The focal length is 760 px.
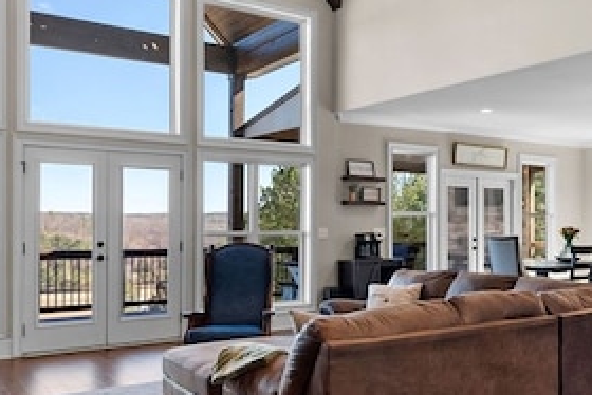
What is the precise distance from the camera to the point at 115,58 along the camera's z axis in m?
8.34

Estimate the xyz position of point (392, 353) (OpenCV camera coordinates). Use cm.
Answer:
(41, 64, 325)

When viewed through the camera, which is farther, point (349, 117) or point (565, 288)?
point (349, 117)

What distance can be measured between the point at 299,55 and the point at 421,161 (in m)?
2.46

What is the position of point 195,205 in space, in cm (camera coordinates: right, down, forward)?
(-106, 7, 864)

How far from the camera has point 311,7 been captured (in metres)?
9.34

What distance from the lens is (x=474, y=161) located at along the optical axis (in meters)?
11.0

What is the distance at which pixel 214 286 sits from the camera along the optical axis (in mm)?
6418

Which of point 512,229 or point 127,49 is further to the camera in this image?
point 512,229

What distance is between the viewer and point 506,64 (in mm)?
6663

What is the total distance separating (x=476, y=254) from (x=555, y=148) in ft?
7.76

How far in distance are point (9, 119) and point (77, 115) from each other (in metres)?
0.64

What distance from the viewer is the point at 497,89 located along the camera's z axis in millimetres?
7577

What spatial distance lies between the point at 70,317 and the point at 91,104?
6.93ft

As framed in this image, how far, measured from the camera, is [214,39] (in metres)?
8.91

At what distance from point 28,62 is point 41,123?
0.61 meters

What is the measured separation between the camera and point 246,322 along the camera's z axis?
6391 millimetres

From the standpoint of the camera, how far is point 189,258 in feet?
28.2

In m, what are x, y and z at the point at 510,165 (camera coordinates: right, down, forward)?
(3.32, -0.48, 11.47)

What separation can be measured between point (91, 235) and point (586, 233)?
786 centimetres

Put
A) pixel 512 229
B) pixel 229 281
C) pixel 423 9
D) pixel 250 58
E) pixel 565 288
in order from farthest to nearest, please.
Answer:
pixel 512 229 → pixel 250 58 → pixel 423 9 → pixel 229 281 → pixel 565 288

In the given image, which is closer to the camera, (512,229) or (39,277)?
(39,277)

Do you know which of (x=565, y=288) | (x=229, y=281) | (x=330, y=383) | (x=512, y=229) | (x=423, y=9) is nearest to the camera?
(x=330, y=383)
